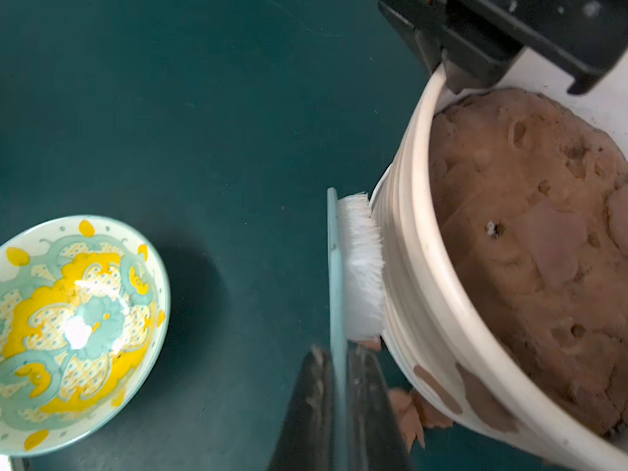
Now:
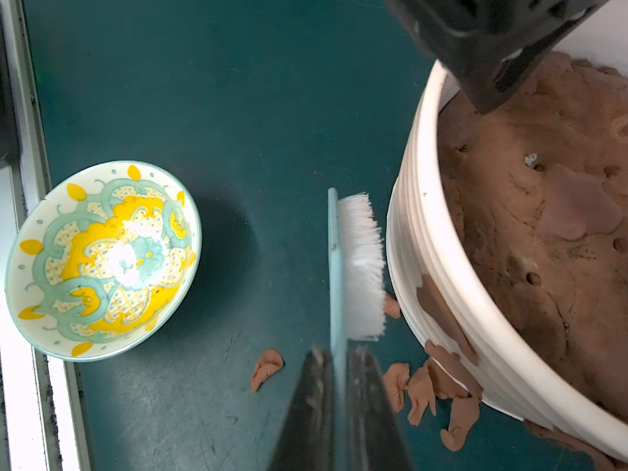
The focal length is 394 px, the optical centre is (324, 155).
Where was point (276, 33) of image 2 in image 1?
[230, 64]
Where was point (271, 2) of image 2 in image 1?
[222, 31]
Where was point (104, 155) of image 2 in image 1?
[46, 207]
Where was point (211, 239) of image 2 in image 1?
[179, 293]
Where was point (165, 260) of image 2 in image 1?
[126, 320]
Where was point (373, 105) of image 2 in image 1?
[334, 133]
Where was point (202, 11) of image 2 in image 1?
[148, 43]
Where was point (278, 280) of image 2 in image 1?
[252, 325]
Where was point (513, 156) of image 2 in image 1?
[482, 184]
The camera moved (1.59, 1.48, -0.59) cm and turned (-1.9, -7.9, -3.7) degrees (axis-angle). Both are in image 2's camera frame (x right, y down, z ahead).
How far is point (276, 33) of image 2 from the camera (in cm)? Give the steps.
Match in image 1: (230, 64)
Lens distortion: small, but non-square pixels can throw off triangulation
Depth ≈ 41.6 cm
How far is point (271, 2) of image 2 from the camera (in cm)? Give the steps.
Match in image 1: (222, 31)
Lens distortion: small, but non-square pixels can throw off triangulation
Depth ≈ 43.5 cm
